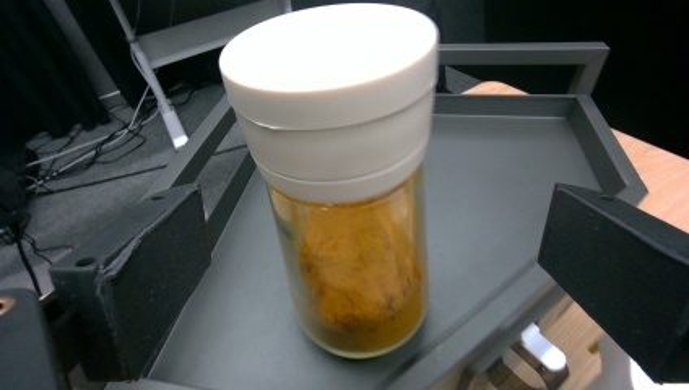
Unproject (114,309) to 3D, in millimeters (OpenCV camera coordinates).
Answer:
(-38, 19, 57)

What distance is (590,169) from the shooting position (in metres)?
0.280

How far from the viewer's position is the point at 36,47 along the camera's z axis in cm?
166.5

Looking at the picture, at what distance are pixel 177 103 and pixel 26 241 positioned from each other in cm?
97.9

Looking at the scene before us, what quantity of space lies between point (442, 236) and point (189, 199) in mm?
197

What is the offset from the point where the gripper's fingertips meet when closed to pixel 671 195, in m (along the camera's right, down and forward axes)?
(0.303, -0.002, 0.223)

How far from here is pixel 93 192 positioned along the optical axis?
5.125 feet

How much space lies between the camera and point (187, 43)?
1795 millimetres

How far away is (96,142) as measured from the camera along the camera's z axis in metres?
1.825

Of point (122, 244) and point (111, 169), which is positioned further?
point (111, 169)

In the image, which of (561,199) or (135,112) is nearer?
(561,199)

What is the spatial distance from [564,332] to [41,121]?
2.406 m

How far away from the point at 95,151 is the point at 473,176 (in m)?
2.037

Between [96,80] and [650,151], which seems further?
[96,80]

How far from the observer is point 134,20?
1.787m

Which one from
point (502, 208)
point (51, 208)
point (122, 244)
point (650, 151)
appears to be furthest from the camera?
point (51, 208)

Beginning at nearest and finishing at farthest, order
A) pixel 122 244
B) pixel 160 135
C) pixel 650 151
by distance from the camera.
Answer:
pixel 122 244 < pixel 650 151 < pixel 160 135

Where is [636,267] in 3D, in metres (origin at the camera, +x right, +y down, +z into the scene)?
(0.055, 0.014, 0.067)

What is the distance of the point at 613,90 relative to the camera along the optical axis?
2.859 feet

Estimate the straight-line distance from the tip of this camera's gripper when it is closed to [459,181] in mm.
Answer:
193

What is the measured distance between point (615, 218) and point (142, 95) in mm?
2357

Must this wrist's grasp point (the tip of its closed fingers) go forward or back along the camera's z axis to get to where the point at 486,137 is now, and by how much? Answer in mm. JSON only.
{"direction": "forward", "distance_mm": 212}

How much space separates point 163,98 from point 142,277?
1963 millimetres

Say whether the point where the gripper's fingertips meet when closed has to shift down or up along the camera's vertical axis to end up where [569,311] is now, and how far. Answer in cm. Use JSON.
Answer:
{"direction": "down", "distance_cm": 8.5}

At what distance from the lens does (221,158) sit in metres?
1.532

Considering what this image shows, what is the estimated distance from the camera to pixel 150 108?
205.1cm

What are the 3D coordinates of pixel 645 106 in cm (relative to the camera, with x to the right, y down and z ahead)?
(71.2, -21.1, 82.8)
